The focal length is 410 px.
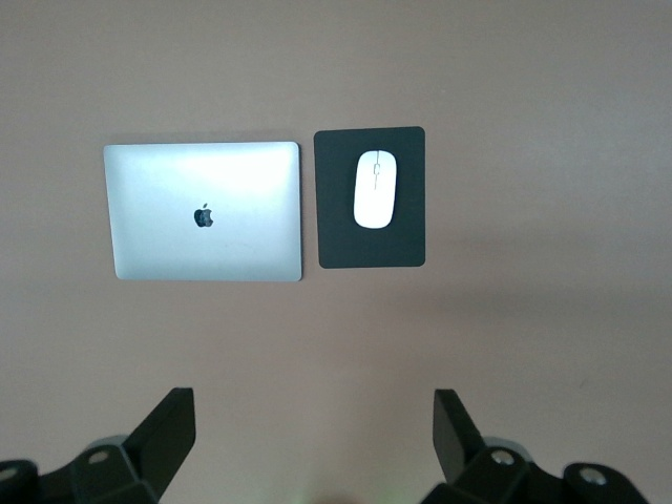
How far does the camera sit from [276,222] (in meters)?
0.624

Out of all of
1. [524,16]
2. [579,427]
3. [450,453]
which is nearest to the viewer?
[450,453]

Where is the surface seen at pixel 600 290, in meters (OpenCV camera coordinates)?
(0.401, 0.052, 0.621)

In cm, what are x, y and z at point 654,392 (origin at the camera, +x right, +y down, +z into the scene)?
(50.3, 21.6, 64.3)

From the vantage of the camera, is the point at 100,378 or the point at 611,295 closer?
the point at 611,295

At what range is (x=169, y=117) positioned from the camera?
0.615m

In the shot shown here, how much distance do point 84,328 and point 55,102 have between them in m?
0.364

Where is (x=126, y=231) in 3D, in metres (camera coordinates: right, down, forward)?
(-0.339, -0.040, 0.646)

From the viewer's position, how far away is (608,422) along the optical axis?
25.84 inches

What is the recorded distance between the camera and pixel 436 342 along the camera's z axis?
65.1 cm

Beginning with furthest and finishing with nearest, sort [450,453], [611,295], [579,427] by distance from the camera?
[579,427]
[611,295]
[450,453]

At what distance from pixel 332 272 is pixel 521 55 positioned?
0.416 metres

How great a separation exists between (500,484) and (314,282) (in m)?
0.557

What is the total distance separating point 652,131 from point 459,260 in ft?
1.071

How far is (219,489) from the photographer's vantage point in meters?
0.722

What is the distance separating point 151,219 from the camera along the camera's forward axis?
25.13 inches

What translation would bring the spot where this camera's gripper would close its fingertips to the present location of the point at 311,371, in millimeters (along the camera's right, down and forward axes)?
(-36, 127, 507)

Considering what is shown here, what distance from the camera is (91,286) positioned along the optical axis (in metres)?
0.669

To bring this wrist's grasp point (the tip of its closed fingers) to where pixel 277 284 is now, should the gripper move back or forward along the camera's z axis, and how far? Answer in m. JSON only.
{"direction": "forward", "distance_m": 0.485}

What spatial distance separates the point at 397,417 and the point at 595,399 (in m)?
0.321

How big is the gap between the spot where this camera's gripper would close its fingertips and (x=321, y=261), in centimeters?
47.9

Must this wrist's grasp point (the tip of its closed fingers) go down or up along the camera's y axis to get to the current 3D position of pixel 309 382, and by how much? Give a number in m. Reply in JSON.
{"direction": "down", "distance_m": 0.147}

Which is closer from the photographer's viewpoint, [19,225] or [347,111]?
[347,111]

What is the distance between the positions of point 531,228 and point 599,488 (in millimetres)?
577

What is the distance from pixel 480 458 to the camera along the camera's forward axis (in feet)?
0.351

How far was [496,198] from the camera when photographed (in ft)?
1.992

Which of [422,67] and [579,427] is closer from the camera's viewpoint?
[422,67]
